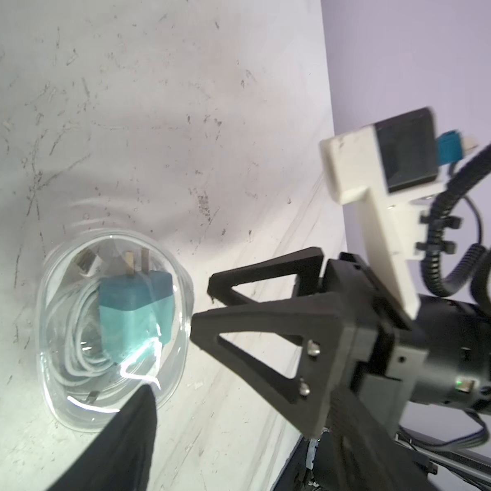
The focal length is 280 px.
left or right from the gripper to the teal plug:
left
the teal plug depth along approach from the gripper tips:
2.8 inches
